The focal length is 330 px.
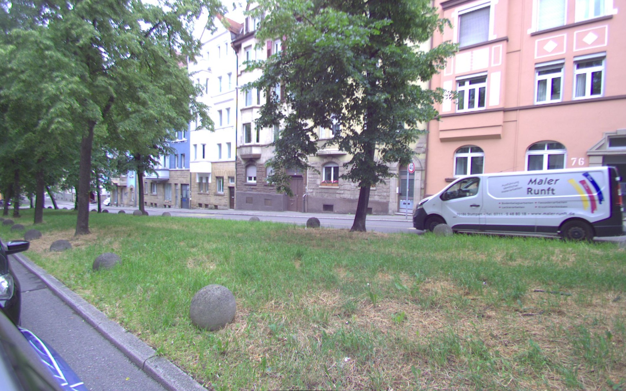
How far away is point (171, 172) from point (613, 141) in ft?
126

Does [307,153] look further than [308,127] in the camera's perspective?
Yes

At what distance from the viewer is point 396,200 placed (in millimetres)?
19272

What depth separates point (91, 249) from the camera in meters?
8.01

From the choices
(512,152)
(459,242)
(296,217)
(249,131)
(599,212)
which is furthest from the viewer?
(249,131)

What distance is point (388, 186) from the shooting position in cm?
783

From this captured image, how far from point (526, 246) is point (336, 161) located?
16464mm

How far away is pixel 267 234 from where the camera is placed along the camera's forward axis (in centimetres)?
890

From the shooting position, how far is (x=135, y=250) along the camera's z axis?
295 inches

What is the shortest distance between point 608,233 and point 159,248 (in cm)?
1044

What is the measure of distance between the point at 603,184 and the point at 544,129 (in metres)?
8.05

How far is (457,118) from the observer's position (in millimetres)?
16603

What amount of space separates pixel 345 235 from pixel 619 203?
6280mm

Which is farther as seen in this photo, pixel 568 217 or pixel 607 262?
pixel 568 217

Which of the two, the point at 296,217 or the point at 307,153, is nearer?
the point at 307,153

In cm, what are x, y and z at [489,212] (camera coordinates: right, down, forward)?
(515, 50, 923)

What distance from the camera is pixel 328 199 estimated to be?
22.6m

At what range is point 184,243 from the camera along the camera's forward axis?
7.87 meters

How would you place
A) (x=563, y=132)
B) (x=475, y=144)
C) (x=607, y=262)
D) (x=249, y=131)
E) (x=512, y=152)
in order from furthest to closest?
(x=249, y=131) → (x=475, y=144) → (x=512, y=152) → (x=563, y=132) → (x=607, y=262)

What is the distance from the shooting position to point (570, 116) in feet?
45.2

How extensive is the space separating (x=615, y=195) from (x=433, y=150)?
1051 centimetres

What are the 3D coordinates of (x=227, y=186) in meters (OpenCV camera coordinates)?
(-7.73, -0.77, 31.08)

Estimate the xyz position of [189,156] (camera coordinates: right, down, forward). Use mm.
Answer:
(-13159, -4085, 36029)
